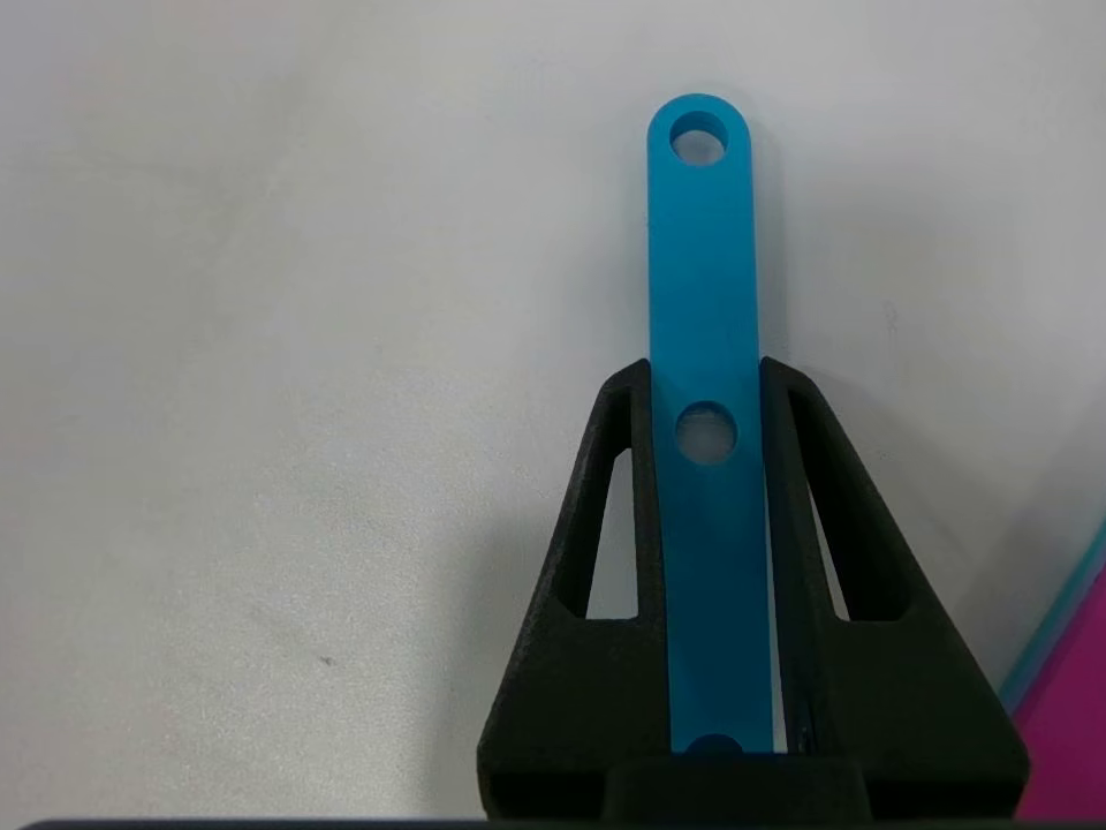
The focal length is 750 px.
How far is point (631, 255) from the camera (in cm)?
12.7
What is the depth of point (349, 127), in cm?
13.1
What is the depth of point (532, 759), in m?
0.07
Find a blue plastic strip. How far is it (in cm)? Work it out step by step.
Position in the image: (704, 289)
Edges: (654, 426), (760, 421)
Size in pixels = sqrt((760 - 654)**2 + (426 - 421)**2) = 106 px
Physical size ~ 1.6 cm
Distance = focal length * physical size / size in pixels = 750 * 1.6 / 106 = 11.3 cm
